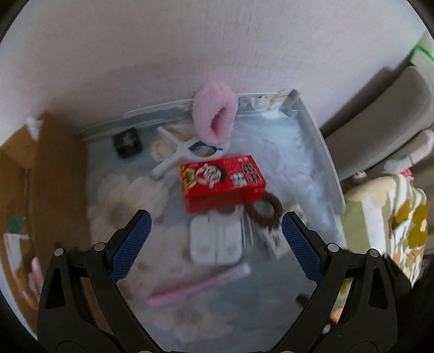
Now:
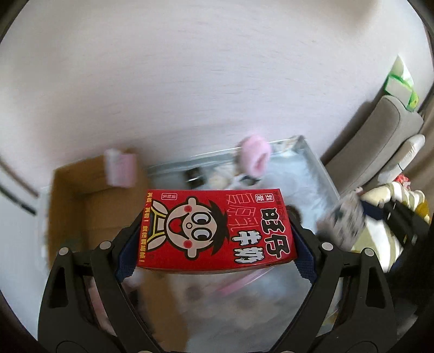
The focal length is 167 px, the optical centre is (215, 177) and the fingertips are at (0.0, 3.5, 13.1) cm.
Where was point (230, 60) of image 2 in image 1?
out of view
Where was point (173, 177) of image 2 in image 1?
[104, 144]
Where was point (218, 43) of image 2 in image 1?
out of view
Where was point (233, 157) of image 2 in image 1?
[184, 113]
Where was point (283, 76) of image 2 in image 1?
out of view
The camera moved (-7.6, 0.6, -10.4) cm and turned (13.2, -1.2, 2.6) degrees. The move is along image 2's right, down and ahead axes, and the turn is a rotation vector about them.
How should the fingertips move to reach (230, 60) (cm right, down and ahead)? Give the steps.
In image 1: out of view, so can't triangulate
Depth by eye: about 17.3 cm
Right of the camera: about 1.9 cm
Down from the camera: about -14.9 cm
Offset = (right, down, depth) - fingertips = (1.9, -14.9, 17.3) - (0.0, 3.5, 13.1) = (1.9, -18.4, 4.2) cm
If I closed now, would that point be between the fingertips? no
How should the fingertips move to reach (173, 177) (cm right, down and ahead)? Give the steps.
In image 1: (104, 144)
Lens distortion: too large to triangulate
Depth by eye: about 31.9 cm
Right of the camera: about -8.2 cm
Down from the camera: about 0.0 cm
Offset = (right, down, depth) - fingertips = (-8.2, 0.0, 31.9) - (0.0, 3.5, 13.1) = (-8.2, -3.5, 18.8) cm
If I closed now, would that point be between the fingertips? no
